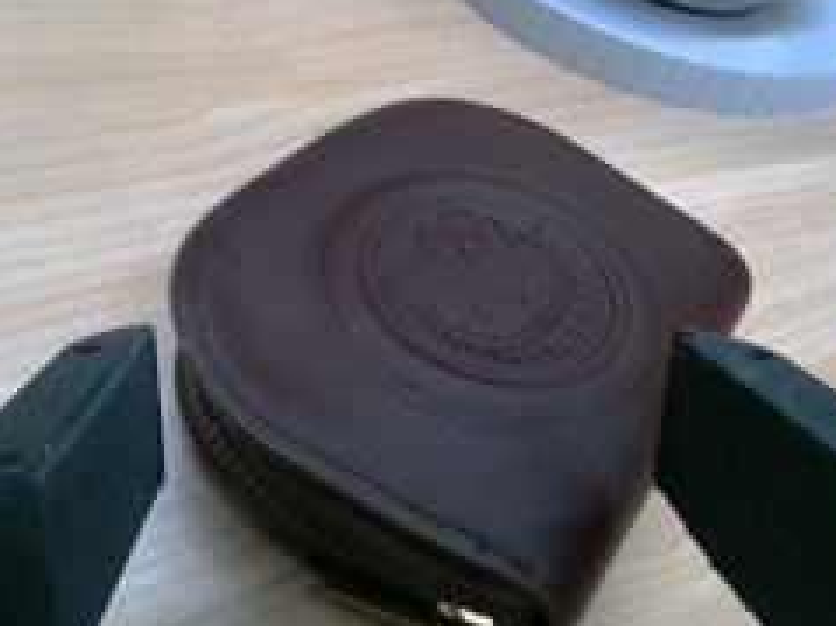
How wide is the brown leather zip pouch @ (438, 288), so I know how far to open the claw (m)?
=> 0.084
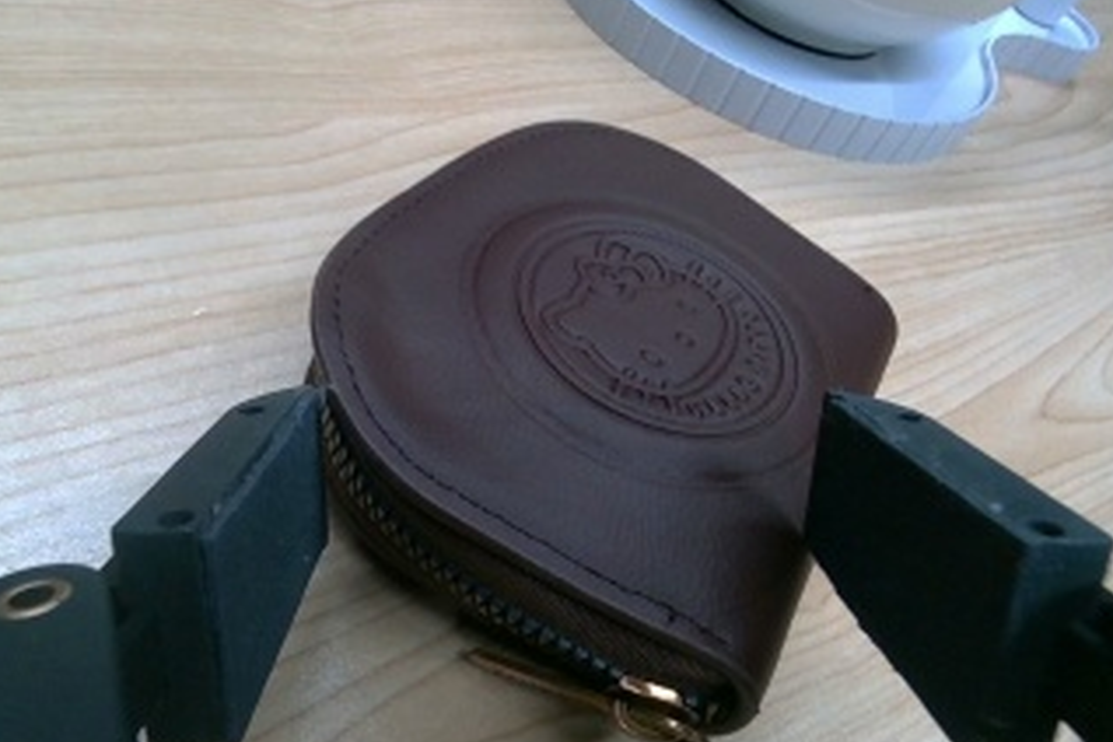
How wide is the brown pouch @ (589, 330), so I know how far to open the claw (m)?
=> 0.078
